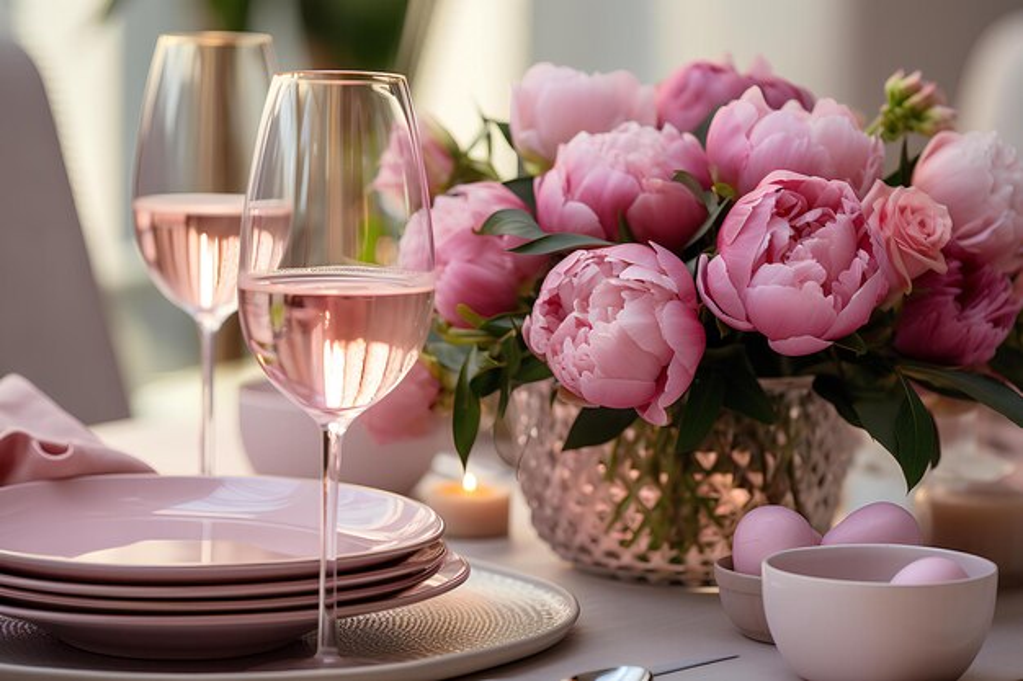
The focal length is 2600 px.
By my estimate, the white ceramic bowl at pixel [303, 446] is 159 centimeters from the camera.
Looking through the camera, the pink egg at pixel [876, 526] is about 129 centimeters away.
Between the lit tea light candle at pixel [471, 507] and the tall wine glass at pixel [337, 263], the one that comes first in depth is the tall wine glass.
In camera coordinates, the bouquet of flowers at pixel [721, 258] has a depth of 128 centimeters.
Comparing how far pixel [711, 397] and pixel [250, 413] are from the camera, the nearer is pixel [711, 397].
The real-world distance between the tall wine glass at pixel [337, 263] and the lit tea light candle at pixel [471, 507] is approximately 38 centimeters.
